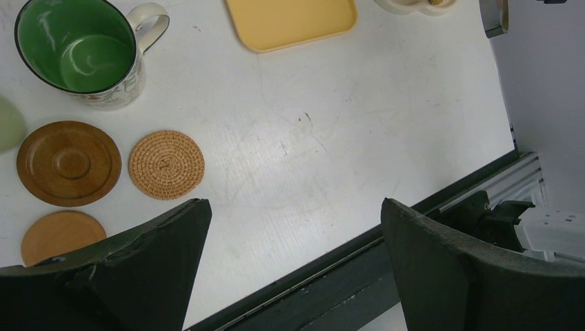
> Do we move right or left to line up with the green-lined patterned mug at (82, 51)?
left
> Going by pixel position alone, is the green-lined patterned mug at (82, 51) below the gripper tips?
no
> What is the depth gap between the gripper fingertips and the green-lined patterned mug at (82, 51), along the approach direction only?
10.8 inches
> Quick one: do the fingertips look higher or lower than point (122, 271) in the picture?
higher
